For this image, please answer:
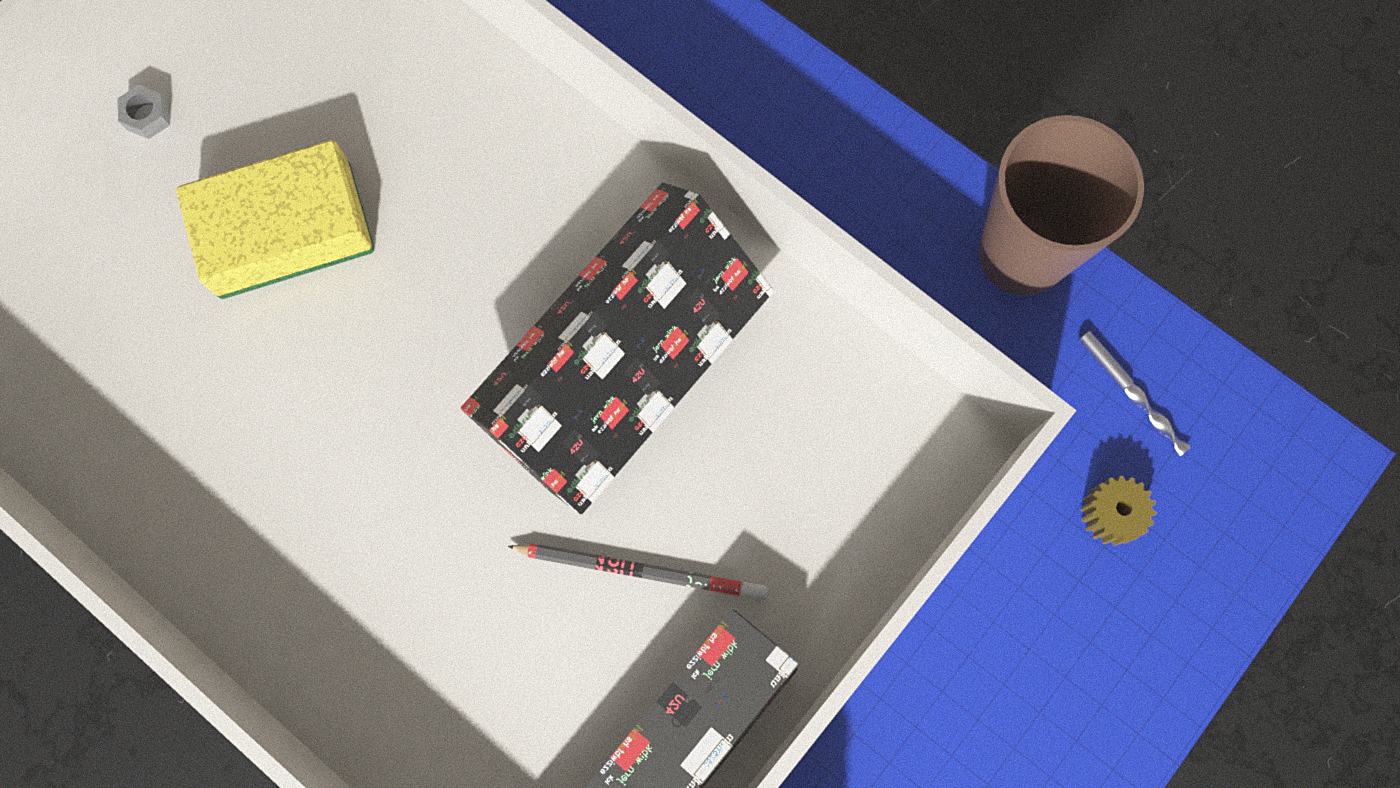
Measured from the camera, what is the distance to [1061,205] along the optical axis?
78.0 centimetres

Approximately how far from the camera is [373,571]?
75.9cm

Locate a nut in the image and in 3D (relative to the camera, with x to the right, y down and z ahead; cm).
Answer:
[136, 102], at (-33.8, -17.5, 81.8)

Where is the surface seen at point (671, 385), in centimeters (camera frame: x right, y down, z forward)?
(-1.6, -0.5, 74.9)

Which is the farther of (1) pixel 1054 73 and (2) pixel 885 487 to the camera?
(1) pixel 1054 73

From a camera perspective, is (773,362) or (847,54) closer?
(773,362)

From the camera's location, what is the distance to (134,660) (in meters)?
1.619

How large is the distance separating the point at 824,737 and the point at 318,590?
0.954 feet

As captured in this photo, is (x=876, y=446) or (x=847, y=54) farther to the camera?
(x=847, y=54)

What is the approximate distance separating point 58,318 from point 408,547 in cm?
25.0

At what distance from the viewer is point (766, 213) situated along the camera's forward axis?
76.7cm

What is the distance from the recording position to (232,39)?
83.5cm

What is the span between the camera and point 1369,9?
180.8 centimetres

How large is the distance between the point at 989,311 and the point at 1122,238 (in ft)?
3.349

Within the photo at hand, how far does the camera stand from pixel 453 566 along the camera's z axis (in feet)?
2.493

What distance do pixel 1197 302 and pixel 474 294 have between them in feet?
3.914

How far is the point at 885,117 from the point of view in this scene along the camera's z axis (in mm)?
824

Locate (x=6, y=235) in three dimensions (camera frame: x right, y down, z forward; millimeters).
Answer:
(-410, -94, 806)
